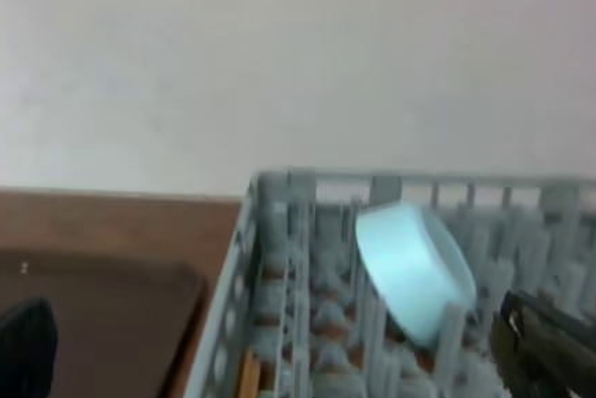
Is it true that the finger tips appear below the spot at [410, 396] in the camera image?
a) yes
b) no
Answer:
b
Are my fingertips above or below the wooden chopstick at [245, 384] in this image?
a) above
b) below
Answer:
a
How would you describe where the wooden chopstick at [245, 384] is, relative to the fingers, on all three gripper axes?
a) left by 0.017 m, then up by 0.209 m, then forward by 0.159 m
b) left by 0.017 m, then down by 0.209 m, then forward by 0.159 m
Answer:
b
